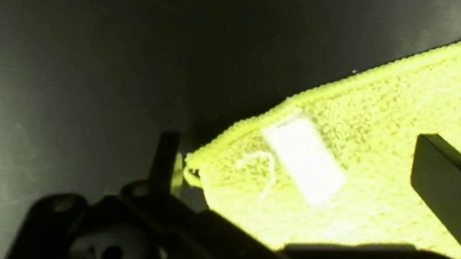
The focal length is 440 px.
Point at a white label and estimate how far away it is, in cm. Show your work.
Location: (292, 136)
Edge pixels: (287, 169), (325, 145)
Size in pixels = √((325 - 287)² + (169 - 145)²) = 45 px
Real size ≈ 1.9 cm
Distance = focal length × real size / size in pixels = 440 × 1.9 / 45 = 18.6 cm
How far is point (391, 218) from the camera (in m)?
0.187
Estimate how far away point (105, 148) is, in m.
0.175
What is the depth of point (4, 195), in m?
0.177
